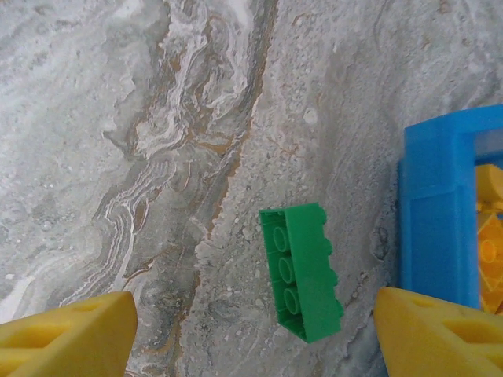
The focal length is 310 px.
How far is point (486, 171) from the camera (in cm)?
19.5
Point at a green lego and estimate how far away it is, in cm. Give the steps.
Location: (301, 271)
Opposite edges: (291, 207), (314, 341)
Size in pixels = √((314 − 291)² + (341 − 207)²) = 136 px
Real size ≈ 6.3 cm
Depth = focal length × real size ÷ size in pixels = 310 × 6.3 ÷ 136 = 14.4 cm
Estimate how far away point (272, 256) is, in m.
0.168
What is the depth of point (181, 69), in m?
0.163
